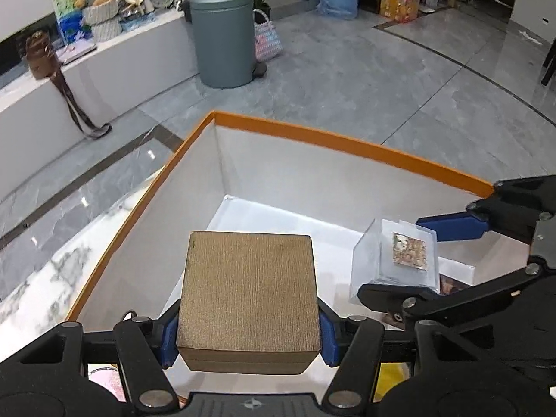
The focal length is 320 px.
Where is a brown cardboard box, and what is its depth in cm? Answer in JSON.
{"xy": [248, 299], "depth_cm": 12.6}
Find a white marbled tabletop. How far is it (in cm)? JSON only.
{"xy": [60, 283], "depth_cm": 28.8}
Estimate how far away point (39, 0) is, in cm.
78.8
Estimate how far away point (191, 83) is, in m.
1.273
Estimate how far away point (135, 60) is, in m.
1.055
